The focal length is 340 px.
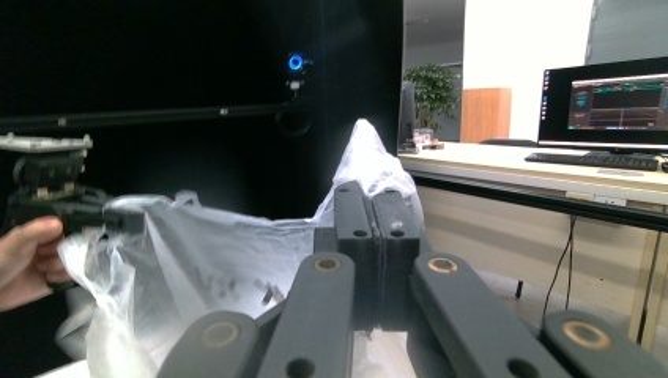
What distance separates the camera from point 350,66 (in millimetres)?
1443

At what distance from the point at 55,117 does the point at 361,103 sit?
1.05 meters

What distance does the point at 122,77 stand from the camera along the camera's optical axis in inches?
45.22

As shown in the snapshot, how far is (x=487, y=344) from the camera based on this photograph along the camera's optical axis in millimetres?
49

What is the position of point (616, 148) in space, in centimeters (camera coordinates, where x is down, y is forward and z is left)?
(-17.2, 147.1, -122.7)

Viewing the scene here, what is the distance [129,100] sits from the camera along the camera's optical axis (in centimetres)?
117.0

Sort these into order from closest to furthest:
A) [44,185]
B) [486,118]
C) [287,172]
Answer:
1. [44,185]
2. [287,172]
3. [486,118]

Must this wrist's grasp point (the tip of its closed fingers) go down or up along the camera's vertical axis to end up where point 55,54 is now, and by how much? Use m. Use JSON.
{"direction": "up", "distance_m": 0.412}

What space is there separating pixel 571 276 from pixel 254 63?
1574 millimetres

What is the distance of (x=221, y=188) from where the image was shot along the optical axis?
4.717 feet

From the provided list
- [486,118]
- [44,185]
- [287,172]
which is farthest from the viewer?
[486,118]

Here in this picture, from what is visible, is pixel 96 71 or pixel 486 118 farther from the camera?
pixel 486 118

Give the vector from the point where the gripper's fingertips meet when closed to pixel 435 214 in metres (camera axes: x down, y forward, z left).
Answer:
(0.127, 1.621, -0.508)

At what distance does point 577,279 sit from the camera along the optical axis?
133.4 cm

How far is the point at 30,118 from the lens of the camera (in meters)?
0.97

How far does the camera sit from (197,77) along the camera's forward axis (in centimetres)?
132.6

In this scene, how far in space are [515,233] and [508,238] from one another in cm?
4.1

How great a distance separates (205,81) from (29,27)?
52.4 centimetres

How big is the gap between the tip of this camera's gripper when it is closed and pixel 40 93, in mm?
1283

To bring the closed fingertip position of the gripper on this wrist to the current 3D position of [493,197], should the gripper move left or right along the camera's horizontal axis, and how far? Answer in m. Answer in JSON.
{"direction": "right", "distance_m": 0.513}

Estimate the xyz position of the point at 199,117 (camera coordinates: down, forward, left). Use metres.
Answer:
(-0.278, 1.331, 0.522)

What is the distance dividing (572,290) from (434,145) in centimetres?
97.5

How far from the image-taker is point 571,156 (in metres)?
1.51

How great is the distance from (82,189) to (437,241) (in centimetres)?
162.7

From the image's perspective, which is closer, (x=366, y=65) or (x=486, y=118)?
(x=366, y=65)

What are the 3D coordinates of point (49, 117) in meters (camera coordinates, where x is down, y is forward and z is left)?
(-0.212, 1.010, 0.844)
